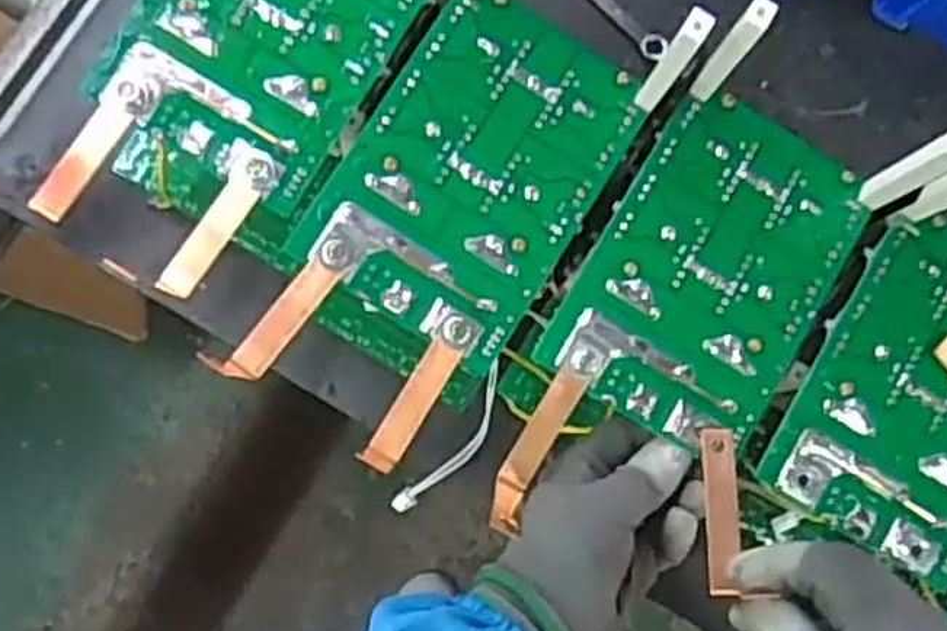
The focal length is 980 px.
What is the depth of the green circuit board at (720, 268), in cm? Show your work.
Endpoints: (794, 135), (627, 417)
Actual span ≈ 16.1 cm
Apparent span = √((794 - 627)² + (417 - 135)²) = 328 px
Depth = focal length · actual span / apparent span = 980 · 16.1 / 328 = 48.1 cm
